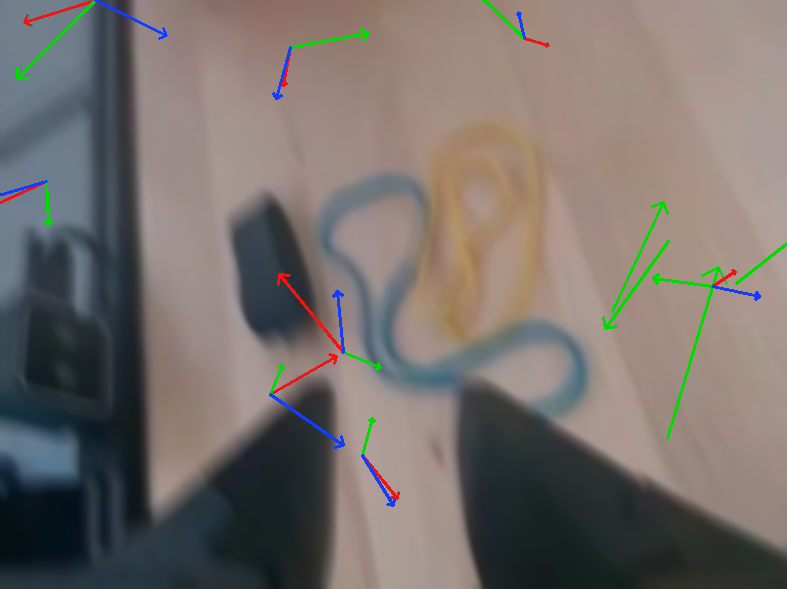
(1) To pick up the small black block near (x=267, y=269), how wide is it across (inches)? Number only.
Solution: 1.1
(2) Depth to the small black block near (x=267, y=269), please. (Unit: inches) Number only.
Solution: 11.5
